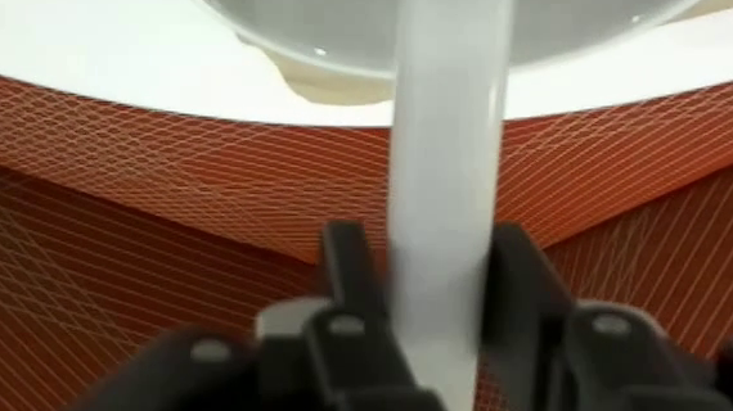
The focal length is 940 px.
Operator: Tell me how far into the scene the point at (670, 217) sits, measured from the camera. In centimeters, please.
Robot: 101.4 centimeters
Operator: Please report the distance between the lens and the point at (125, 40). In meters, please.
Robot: 0.335 meters
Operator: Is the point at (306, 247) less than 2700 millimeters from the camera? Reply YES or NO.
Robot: YES
